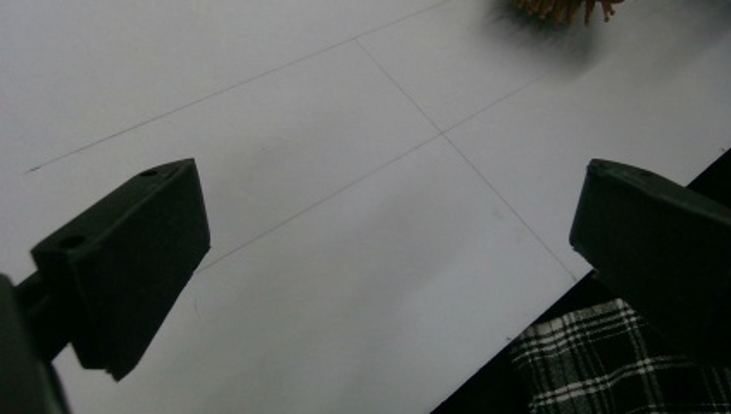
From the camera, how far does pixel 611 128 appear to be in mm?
238

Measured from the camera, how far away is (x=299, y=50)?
0.24m

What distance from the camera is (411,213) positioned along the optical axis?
0.647ft

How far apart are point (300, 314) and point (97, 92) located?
6.83 inches

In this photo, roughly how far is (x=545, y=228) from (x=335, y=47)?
0.564ft

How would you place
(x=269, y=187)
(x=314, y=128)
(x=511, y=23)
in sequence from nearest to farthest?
(x=269, y=187) < (x=314, y=128) < (x=511, y=23)

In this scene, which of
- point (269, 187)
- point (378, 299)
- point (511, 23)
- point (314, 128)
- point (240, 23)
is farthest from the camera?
point (511, 23)

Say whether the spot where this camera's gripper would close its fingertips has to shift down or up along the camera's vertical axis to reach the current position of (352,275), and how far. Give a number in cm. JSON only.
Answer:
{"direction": "down", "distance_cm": 3.7}

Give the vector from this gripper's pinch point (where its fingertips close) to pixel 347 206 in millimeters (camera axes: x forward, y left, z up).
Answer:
(88, 14, -4)

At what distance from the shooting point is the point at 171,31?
9.38 inches

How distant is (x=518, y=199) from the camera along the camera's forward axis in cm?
20.8

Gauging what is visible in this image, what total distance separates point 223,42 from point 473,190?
0.597 ft

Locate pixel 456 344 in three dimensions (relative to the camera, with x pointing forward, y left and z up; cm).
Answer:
(17.0, -4.1, -6.2)

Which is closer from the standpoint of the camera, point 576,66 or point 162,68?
point 162,68

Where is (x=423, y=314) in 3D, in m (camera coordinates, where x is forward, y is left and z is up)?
(0.174, -0.027, -0.050)

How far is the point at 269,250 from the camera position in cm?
18.0

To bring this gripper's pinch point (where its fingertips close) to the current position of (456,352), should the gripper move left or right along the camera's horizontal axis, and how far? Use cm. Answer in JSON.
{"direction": "right", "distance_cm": 3.6}

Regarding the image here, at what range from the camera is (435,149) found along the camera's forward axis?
218mm

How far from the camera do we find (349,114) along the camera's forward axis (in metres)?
0.22

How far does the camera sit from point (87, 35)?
0.754 ft

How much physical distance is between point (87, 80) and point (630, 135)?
332 millimetres

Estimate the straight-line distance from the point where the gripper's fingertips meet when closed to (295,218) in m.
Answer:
0.09

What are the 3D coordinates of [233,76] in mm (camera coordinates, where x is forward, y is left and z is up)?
(227, 80, 79)

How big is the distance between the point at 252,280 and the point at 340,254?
43mm

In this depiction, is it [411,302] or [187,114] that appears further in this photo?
[187,114]

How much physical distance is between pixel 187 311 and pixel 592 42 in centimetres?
31.7

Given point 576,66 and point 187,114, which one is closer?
point 187,114
